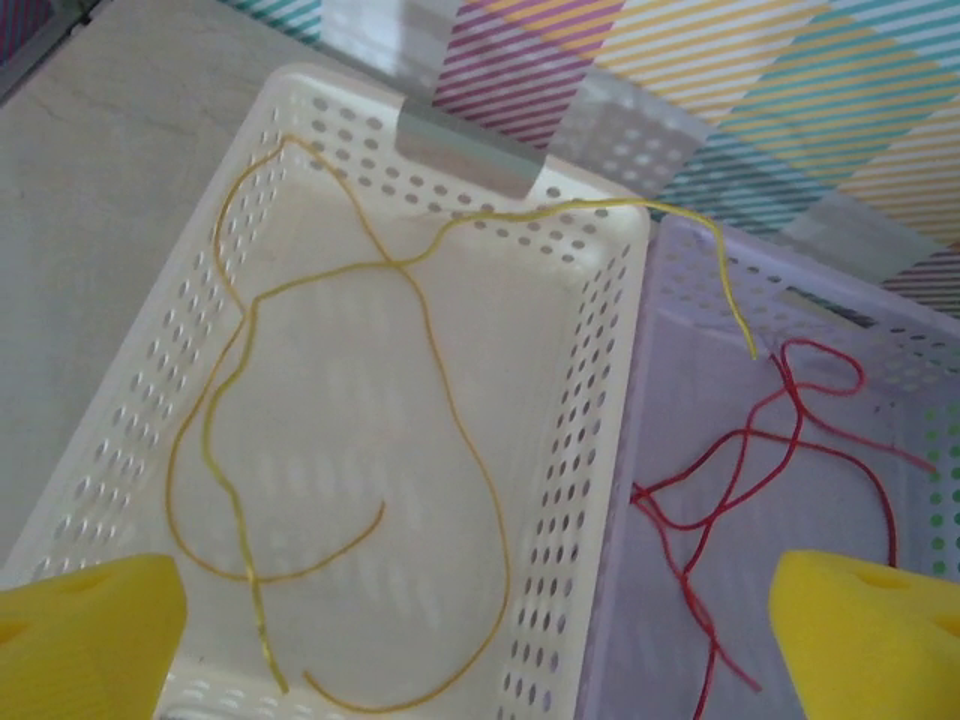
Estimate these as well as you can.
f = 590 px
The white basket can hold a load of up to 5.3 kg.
Is the gripper currently to the right of the lilac basket at (818, 518), so that it must move left? Answer yes or no. Answer: no
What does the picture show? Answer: Two plastic baskets sit side by side with yellow and red cords in them, and yellow gripper fingers show at the bottom edge.
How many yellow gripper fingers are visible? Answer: Two yellow gripper fingers are visible.
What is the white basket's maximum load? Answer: Its maximum load is 5.3 kg.
Tell me the sideways offset of the white basket at (600, 375) relative to the end effector. Answer: right: 6.5 cm
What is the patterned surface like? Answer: It has a patchwork of colourful striped squares.
